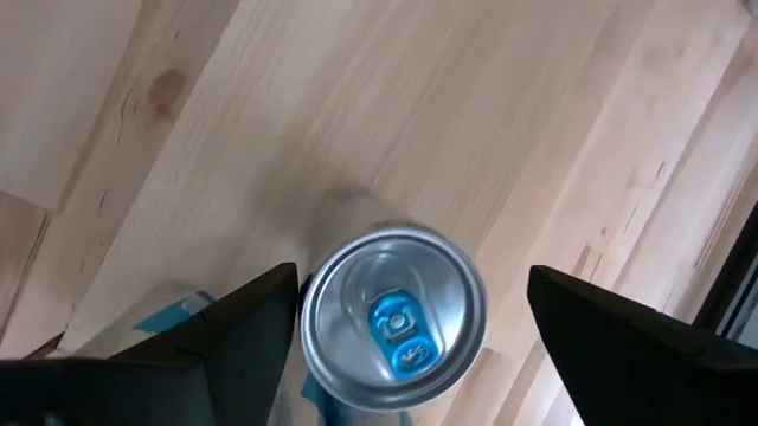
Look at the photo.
Q1. I'd like the distance from the camera to the silver blue-tabbed can at pixel (393,320). Roughly is fine.
A1. approx. 11 cm

